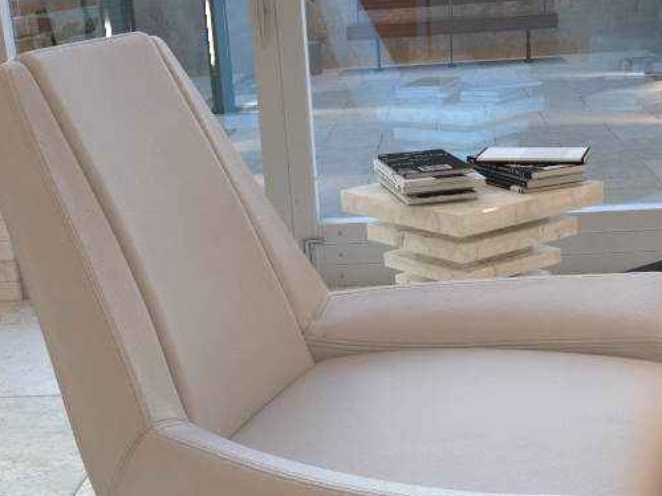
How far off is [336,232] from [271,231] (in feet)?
6.60

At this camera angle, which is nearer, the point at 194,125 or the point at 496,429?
the point at 496,429

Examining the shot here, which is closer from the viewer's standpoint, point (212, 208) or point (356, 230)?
point (212, 208)

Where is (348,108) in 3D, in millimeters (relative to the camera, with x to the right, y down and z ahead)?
(59, -468, 4011)

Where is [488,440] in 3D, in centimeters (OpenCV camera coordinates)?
(23, 27, 163)

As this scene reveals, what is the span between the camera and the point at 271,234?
6.71 ft

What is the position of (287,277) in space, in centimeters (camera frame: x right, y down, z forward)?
(-8, 5, 204)

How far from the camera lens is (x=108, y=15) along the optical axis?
4.01 metres

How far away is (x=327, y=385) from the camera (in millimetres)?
1931

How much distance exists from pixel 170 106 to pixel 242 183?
0.19 meters

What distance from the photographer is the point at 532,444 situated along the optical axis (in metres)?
1.61

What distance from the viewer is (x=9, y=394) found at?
3.24 metres

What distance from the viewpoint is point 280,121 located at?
3978 mm

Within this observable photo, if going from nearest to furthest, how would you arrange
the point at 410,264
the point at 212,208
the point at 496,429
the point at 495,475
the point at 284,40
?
the point at 495,475 → the point at 496,429 → the point at 212,208 → the point at 410,264 → the point at 284,40

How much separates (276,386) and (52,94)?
0.61 meters

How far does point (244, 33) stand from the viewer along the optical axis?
3.99 m

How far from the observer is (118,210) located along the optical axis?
1685 millimetres

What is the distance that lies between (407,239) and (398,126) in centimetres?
105

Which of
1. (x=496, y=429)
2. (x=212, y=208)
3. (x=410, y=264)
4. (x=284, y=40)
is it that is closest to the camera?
(x=496, y=429)

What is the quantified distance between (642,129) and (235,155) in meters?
2.25

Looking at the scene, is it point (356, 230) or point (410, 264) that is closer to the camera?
point (410, 264)

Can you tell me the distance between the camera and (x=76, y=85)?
68.2 inches

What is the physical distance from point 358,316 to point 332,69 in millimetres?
2043
